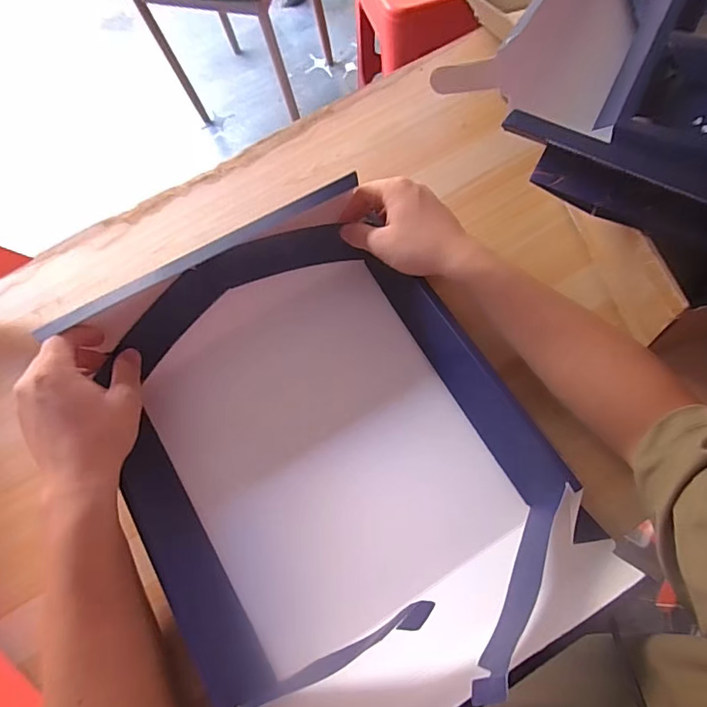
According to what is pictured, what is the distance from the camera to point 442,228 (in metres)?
0.42

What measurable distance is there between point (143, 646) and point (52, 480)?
0.15 m

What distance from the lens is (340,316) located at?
1.590 feet

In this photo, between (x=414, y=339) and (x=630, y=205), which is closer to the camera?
(x=630, y=205)

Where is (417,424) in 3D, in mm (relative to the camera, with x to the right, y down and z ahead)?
(68, 74, 453)

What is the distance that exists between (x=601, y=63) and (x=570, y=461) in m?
0.40

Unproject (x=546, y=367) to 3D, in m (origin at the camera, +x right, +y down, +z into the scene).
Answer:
(0.174, 0.014, 0.392)

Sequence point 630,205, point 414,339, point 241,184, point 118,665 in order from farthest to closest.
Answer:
point 241,184 → point 414,339 → point 630,205 → point 118,665

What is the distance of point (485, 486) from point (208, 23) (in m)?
2.22

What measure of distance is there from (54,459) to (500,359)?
40.8cm

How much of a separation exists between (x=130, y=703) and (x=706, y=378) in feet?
1.91

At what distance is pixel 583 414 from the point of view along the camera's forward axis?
0.38 m

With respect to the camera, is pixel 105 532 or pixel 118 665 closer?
pixel 118 665

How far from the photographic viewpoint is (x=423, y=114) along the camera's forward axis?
0.62 m

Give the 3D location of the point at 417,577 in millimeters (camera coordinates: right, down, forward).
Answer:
(60, 209, 393)

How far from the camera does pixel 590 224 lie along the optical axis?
486mm

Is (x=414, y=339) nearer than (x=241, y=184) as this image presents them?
Yes

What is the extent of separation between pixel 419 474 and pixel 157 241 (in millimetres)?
437

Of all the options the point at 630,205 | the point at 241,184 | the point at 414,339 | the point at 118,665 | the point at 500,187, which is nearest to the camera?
the point at 118,665

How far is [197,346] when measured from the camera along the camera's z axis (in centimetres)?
50.2

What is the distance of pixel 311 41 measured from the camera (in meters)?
2.15

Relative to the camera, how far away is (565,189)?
409 mm

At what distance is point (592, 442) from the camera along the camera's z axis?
398mm
